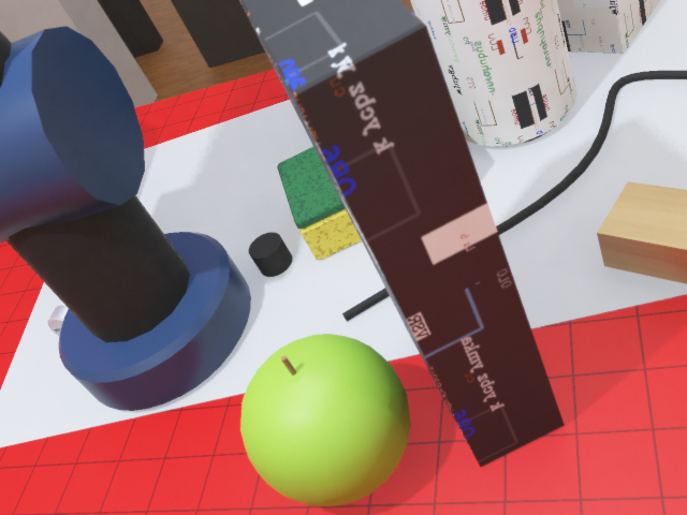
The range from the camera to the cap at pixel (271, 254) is 45.3 centimeters.
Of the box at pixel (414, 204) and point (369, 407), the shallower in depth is the box at pixel (414, 204).
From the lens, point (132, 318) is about 40.8 centimeters away.
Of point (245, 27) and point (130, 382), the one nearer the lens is point (130, 382).
